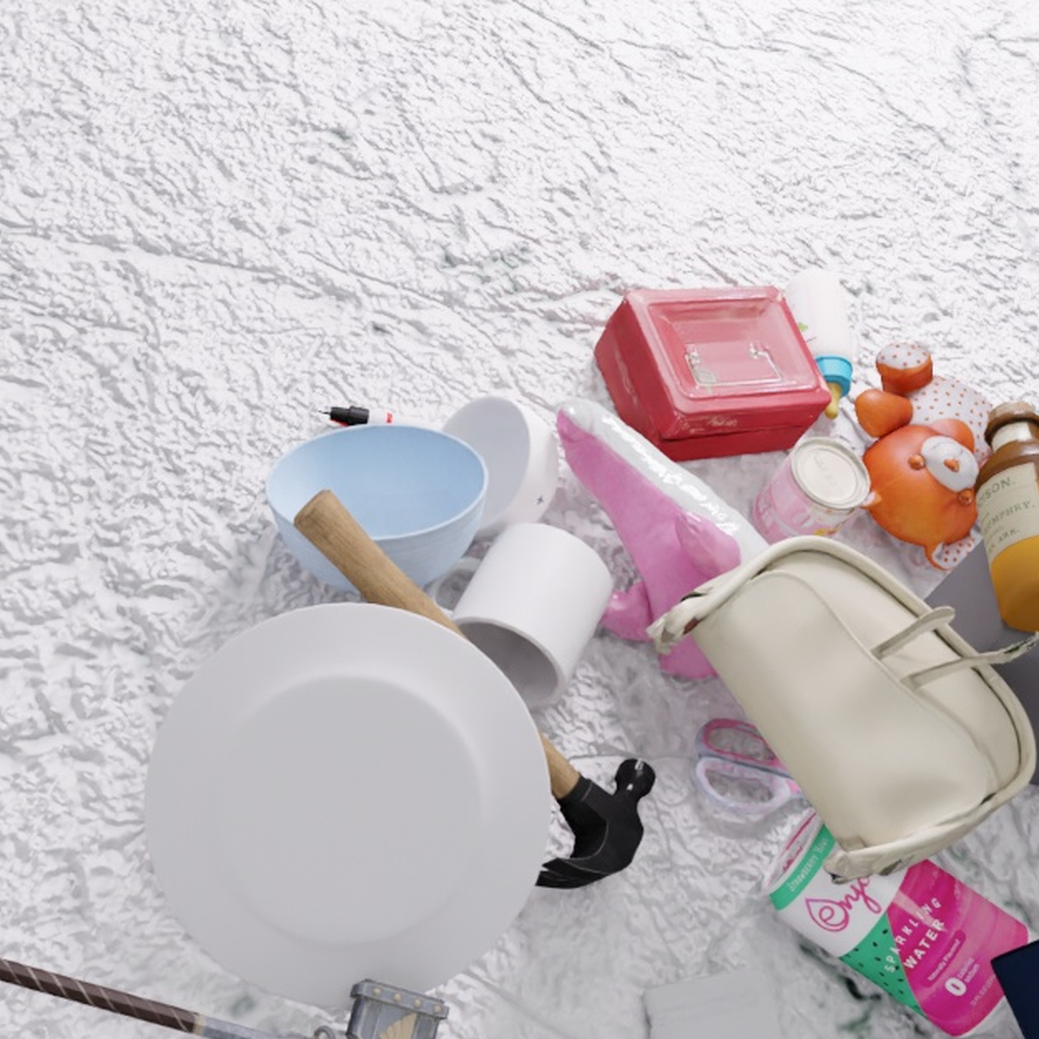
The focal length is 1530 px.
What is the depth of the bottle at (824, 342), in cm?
128.4
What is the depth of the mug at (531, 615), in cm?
104.6
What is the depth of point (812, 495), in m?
1.145
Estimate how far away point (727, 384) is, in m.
1.168
